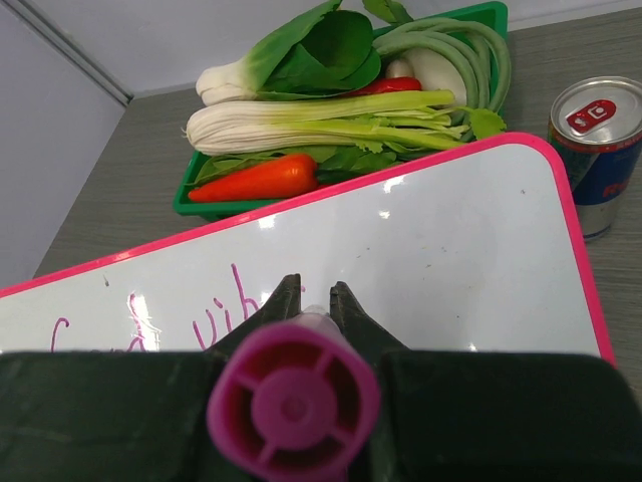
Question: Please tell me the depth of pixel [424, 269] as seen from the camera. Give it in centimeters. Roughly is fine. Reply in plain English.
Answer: Along the camera's viewing axis, pixel [424, 269] is 21 cm out.

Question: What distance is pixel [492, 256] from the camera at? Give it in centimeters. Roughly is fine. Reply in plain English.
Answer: Along the camera's viewing axis, pixel [492, 256] is 19 cm out.

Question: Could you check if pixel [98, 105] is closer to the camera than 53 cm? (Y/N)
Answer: N

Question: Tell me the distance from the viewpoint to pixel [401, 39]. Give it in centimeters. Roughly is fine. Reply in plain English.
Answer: From the viewpoint of this photo, pixel [401, 39] is 37 cm away.

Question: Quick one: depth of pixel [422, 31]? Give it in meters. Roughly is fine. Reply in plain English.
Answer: In camera coordinates, pixel [422, 31] has a depth of 0.38 m.

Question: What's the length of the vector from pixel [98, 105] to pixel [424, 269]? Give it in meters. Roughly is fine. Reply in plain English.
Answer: The actual distance between pixel [98, 105] and pixel [424, 269] is close to 0.84 m.

